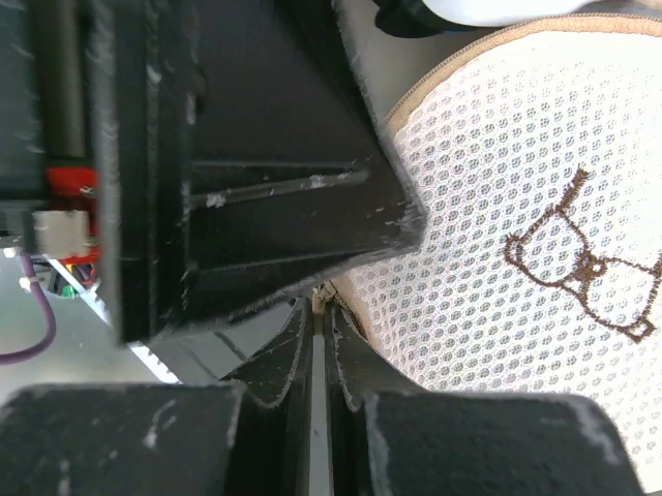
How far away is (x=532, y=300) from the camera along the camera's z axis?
132 mm

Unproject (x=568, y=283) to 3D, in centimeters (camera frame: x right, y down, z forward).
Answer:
(7.8, 1.1, 13.2)

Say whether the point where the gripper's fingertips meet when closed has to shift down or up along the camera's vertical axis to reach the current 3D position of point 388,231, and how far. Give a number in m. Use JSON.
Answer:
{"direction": "up", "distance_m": 0.026}

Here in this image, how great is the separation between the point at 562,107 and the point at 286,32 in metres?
0.103

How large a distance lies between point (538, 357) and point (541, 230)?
0.042m

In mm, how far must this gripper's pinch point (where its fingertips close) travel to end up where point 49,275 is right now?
320

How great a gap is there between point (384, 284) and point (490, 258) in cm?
3.7

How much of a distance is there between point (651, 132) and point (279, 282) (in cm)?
12.8

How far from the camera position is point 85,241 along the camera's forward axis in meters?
0.074

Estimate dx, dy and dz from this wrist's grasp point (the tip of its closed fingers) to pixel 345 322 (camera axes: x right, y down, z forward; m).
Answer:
(0.008, 0.000, -0.034)

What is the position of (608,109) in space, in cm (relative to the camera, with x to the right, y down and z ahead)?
(9.0, -4.6, 12.9)

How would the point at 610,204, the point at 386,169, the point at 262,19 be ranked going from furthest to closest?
1. the point at 610,204
2. the point at 386,169
3. the point at 262,19

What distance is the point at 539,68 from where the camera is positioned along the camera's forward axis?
0.132 metres

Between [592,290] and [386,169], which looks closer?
[386,169]

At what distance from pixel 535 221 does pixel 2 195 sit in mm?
139

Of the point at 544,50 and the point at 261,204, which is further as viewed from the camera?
the point at 544,50

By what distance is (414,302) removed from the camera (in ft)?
0.437

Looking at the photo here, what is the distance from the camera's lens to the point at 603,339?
13.1 cm

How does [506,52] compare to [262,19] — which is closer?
[262,19]

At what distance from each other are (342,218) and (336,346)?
3.1 centimetres

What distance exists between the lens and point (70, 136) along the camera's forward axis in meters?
0.075

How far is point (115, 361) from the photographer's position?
347 mm

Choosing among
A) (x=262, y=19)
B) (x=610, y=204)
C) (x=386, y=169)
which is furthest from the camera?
(x=610, y=204)

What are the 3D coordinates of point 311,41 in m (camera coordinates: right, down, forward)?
(-0.004, -0.039, 0.075)

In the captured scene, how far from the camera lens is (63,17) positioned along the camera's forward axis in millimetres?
67

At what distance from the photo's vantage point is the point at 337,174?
9.2cm

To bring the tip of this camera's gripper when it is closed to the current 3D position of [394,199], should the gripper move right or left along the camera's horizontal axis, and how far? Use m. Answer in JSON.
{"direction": "right", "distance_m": 0.021}
